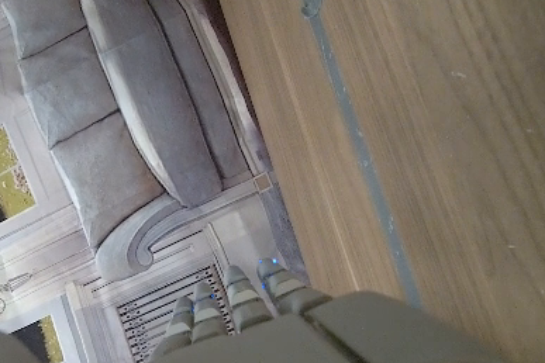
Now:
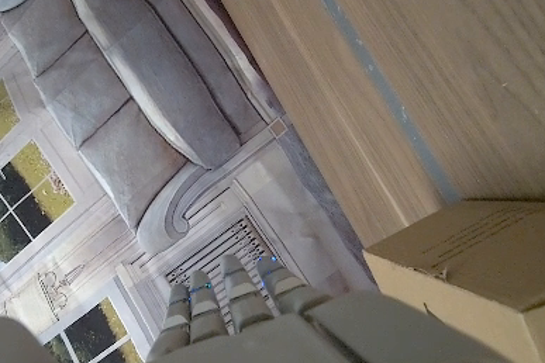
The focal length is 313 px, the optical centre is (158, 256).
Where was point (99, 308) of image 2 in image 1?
[38, 326]
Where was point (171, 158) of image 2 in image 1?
[148, 184]
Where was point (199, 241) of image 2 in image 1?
[160, 279]
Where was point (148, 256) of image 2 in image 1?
[103, 282]
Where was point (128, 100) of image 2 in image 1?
[115, 112]
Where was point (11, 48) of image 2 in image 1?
[2, 20]
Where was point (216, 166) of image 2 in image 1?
[192, 205]
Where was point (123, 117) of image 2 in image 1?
[106, 128]
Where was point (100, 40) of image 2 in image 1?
[98, 40]
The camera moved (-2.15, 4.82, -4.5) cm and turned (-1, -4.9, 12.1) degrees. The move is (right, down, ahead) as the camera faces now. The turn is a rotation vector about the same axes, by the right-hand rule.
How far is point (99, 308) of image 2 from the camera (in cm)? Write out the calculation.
Same point in image 1: (38, 326)
Lens distortion: small, but non-square pixels can throw off triangulation
Depth: about 64.0 cm
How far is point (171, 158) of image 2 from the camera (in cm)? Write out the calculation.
Same point in image 1: (148, 184)
Lens distortion: small, but non-square pixels can throw off triangulation
Depth: about 61.0 cm
